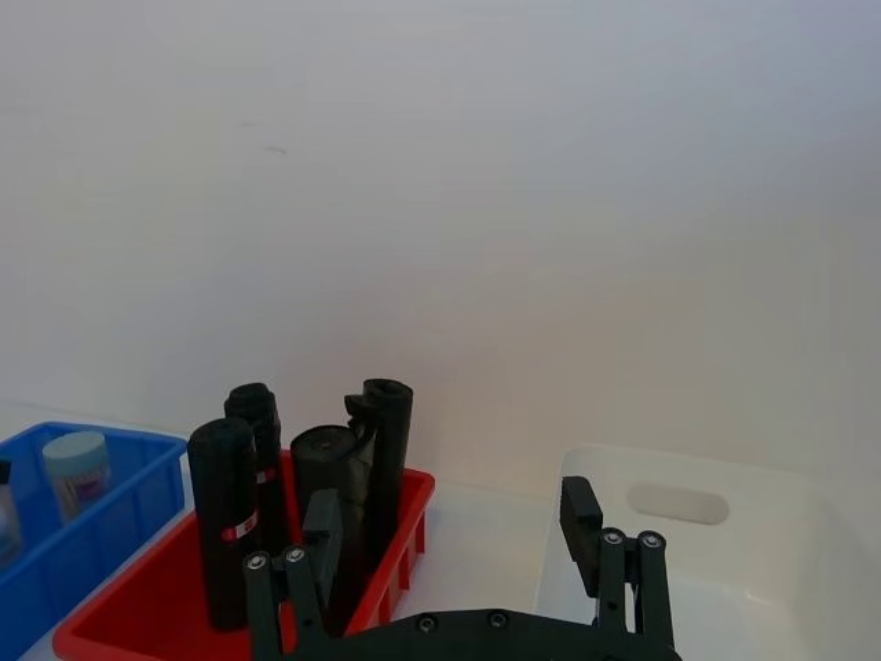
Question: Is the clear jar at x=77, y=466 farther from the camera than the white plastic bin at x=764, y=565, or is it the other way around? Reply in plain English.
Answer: The clear jar is the more distant one.

